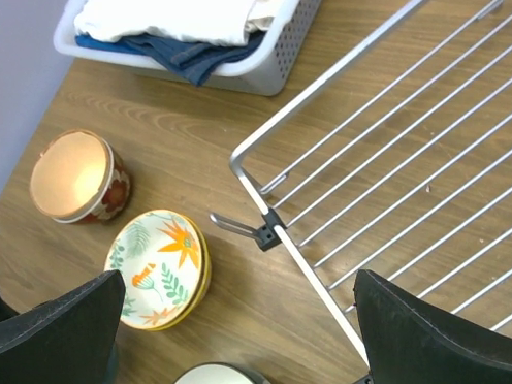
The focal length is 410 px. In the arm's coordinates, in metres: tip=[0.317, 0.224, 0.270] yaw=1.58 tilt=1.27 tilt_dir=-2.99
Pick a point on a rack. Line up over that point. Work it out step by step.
Rack: pixel (474, 121)
Where the gripper would land: (347, 332)
Offset right in the image ≈ 0.122 m
Offset up in the image ≈ 0.191 m
Image right, in the arm's axes = (cos(yaw), sin(yaw)) = (cos(1.58), sin(1.58)) = (-0.009, 1.000)
Image up, in the arm's axes = (-sin(yaw), cos(yaw)) = (-1.000, -0.009)
Move = offset right × image right + offset up × image up = 0.122 × (-0.009, 1.000) + 0.191 × (-1.000, -0.009) = (-0.192, 0.120) m
Goal = tip + move = (0.317, 0.224) + (-0.192, 0.120) = (0.125, 0.344) m
Length of the move = √((-0.192)² + 0.120²) = 0.226 m
Already lined up (within 0.02 m)? 0.226 ≥ 0.02, so no
